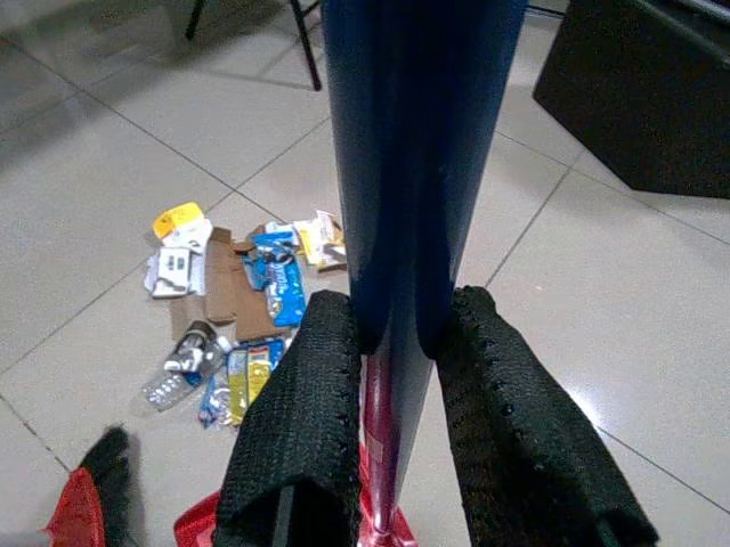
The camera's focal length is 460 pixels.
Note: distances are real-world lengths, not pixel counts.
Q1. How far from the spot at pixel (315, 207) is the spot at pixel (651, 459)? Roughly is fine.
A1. 749 mm

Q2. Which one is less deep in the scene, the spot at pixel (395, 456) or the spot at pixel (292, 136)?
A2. the spot at pixel (395, 456)

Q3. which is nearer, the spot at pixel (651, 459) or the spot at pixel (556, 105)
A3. the spot at pixel (651, 459)

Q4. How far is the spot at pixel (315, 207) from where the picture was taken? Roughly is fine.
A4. 990 mm

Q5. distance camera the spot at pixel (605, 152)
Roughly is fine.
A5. 977 mm

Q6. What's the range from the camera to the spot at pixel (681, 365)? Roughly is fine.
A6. 773 mm

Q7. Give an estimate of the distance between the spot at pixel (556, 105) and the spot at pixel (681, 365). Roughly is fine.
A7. 600 mm

